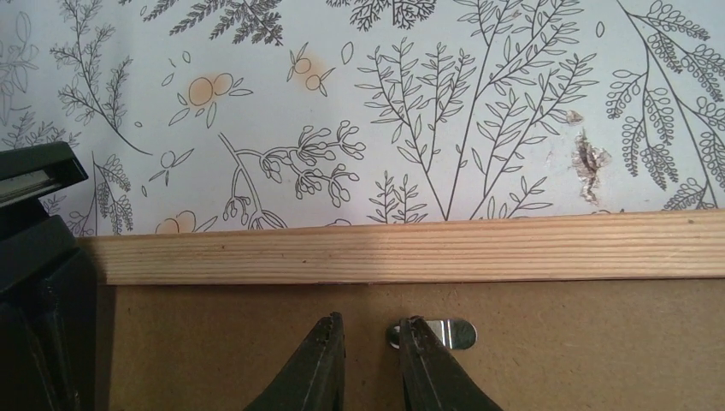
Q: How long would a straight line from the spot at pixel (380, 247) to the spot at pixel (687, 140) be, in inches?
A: 3.7
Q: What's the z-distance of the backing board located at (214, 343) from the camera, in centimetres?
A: 11.4
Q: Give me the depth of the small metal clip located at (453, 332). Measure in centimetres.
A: 9.8
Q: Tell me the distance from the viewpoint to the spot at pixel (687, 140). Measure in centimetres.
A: 10.5
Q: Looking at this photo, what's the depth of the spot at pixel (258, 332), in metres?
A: 0.111
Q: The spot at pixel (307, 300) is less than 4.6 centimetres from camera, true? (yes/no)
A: no
